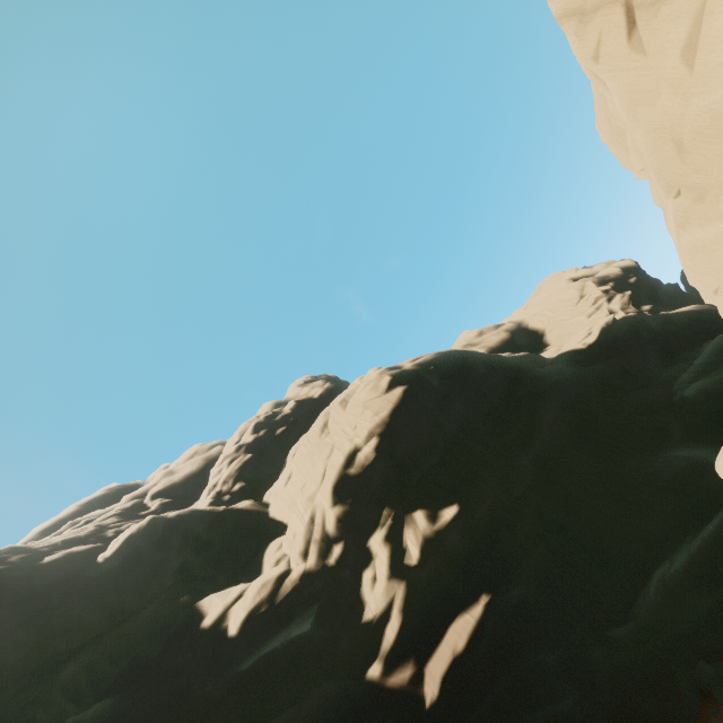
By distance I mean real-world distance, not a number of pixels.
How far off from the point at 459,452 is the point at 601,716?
18.4m

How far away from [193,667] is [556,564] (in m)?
29.7

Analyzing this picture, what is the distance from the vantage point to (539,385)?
41562 mm

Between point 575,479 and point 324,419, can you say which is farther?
point 324,419

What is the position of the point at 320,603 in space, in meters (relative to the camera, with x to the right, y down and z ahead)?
(-3.50, 20.55, 30.66)

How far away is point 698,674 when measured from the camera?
21.8 metres

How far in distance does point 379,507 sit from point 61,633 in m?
35.5

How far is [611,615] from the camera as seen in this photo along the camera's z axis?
23.5 meters

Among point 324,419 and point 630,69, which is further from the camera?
point 324,419

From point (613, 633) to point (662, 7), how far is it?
1290 inches

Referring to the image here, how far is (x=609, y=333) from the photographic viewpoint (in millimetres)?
50250

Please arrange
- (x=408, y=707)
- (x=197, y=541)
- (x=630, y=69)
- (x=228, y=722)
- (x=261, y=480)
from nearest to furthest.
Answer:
(x=630, y=69) → (x=408, y=707) → (x=228, y=722) → (x=197, y=541) → (x=261, y=480)

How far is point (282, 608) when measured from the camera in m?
29.8

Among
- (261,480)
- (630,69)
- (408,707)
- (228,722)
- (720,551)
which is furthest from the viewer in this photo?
(261,480)

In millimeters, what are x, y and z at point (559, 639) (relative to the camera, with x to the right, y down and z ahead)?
(13471, 18921, 24562)

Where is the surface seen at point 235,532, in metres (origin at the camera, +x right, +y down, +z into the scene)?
(-15.12, 20.55, 43.41)

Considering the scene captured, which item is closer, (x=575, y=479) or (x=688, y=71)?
(x=688, y=71)

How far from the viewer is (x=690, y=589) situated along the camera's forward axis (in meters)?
25.9

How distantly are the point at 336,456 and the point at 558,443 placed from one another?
22876 millimetres

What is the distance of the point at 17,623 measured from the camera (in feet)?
124

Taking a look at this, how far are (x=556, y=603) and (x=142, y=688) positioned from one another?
3212 cm

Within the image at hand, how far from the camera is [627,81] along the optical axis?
34.7ft

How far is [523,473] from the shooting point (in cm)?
3353
